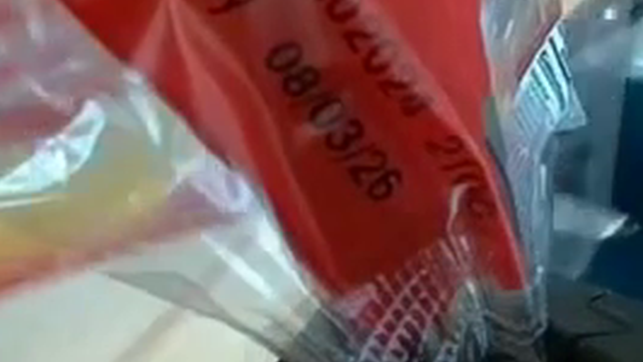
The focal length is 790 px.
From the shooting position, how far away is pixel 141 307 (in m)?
0.304

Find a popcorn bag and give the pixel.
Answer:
(175,73)

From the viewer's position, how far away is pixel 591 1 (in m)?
0.416

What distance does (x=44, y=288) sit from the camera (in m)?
0.272

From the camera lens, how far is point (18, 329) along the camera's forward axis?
10.71 inches
